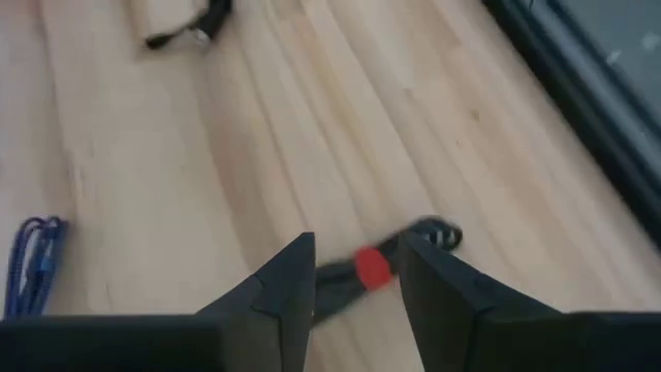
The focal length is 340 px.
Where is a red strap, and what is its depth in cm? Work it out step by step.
Pixel: (373, 268)
Edges: (362, 248), (382, 287)
Size in pixels = √((382 − 362)² + (287 − 248)²) = 44 px
Real size ≈ 2.7 cm
Depth = focal length × real size ÷ size in pixels = 340 × 2.7 ÷ 44 = 20.9 cm
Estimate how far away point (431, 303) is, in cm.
8.0
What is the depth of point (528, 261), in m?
0.23
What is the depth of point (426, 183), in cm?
25.2
